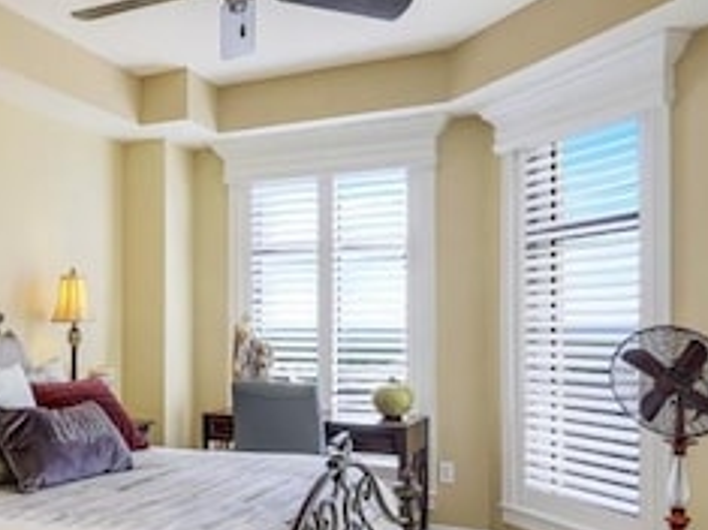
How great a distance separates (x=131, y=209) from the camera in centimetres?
510

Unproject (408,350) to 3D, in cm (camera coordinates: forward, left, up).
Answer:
(502, -27, -52)

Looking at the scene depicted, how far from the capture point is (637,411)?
3.67 m

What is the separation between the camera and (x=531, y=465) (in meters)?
4.62

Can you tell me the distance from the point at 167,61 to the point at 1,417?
2.65 meters

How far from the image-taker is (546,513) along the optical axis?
4485 millimetres

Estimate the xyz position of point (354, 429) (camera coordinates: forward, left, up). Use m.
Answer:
(4.60, 0.04, -0.92)

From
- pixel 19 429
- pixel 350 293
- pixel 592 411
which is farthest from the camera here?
pixel 350 293

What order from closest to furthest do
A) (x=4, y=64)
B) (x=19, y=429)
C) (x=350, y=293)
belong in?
(x=19, y=429) → (x=4, y=64) → (x=350, y=293)

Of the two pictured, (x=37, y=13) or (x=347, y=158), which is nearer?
(x=37, y=13)

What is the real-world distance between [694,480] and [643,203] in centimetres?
121

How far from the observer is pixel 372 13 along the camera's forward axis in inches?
120

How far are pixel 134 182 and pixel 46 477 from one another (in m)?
2.98

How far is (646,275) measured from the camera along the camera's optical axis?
4.02 meters

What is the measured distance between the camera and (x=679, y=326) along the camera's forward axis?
3850mm

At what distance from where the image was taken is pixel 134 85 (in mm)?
4727

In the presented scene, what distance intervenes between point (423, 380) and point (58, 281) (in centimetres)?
220

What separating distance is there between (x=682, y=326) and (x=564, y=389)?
778 millimetres

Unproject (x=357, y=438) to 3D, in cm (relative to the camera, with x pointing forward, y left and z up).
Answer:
(466, 2, -98)

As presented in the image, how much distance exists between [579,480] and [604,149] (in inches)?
63.5

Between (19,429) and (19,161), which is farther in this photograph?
(19,161)

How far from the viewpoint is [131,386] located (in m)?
5.00
